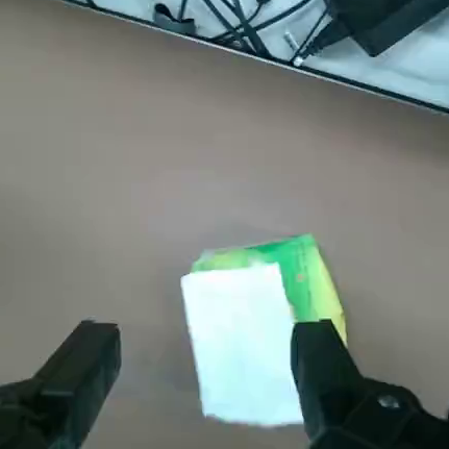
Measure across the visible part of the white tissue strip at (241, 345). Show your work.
Actual size: about 10.8 cm
Edge pixels: (232, 270), (252, 424)
Size in the image = sqrt((252 - 232)^2 + (424 - 270)^2) = 155 px
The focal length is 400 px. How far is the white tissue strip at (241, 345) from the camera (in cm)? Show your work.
Depth = focal length * actual size / size in the image = 400 * 10.8 / 155 = 27.9 cm
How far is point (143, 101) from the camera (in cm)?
39.9
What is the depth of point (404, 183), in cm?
36.4
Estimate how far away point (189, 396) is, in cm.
35.2
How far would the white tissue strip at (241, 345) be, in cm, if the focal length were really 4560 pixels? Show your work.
Depth = focal length * actual size / size in the image = 4560 * 10.8 / 155 = 317.7 cm
